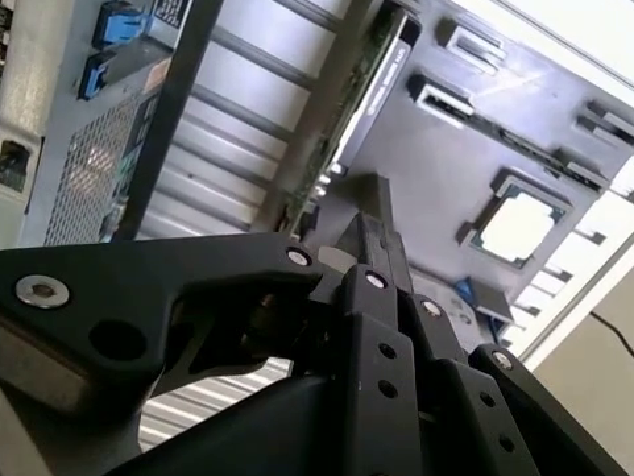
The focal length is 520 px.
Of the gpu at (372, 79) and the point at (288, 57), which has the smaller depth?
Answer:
gpu at (372, 79)
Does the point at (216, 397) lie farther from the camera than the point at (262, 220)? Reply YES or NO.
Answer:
YES
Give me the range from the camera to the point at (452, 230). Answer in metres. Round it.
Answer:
0.38
